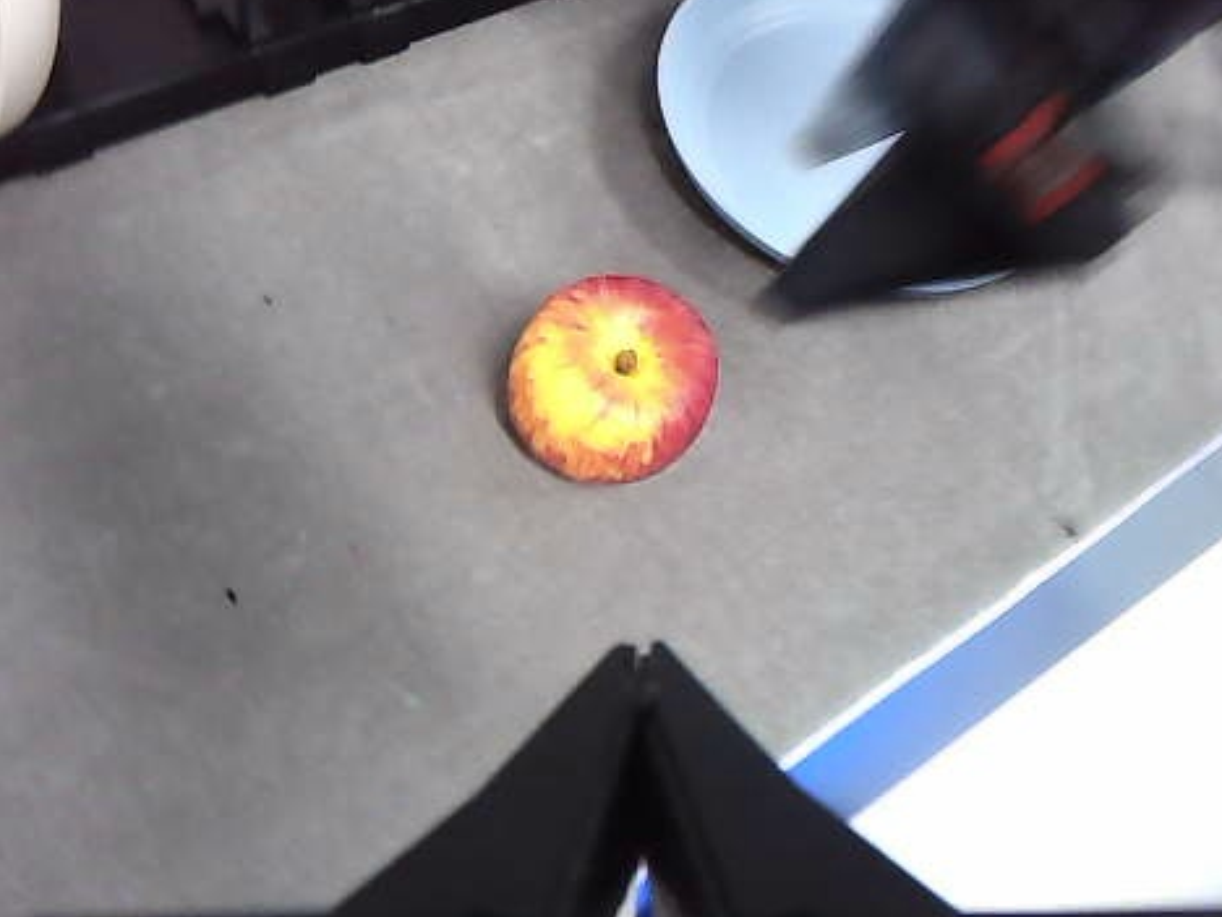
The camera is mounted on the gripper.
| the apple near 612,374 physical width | 7.6cm |
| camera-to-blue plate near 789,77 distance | 55.5cm |
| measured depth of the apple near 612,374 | 43.5cm |
